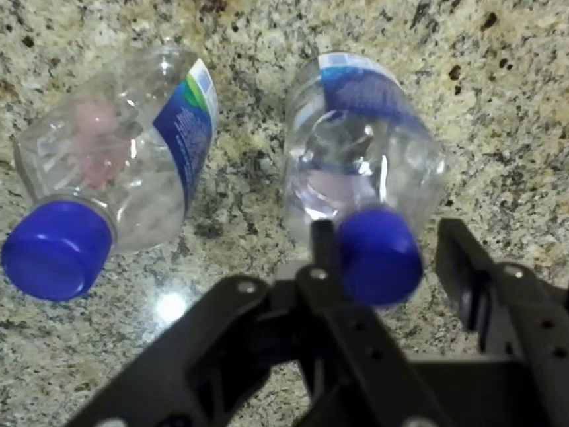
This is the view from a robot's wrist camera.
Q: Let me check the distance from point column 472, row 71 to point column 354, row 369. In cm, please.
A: 27.1 cm
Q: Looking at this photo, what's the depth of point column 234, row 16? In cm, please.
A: 28.9 cm
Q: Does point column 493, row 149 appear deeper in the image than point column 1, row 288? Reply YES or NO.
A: NO
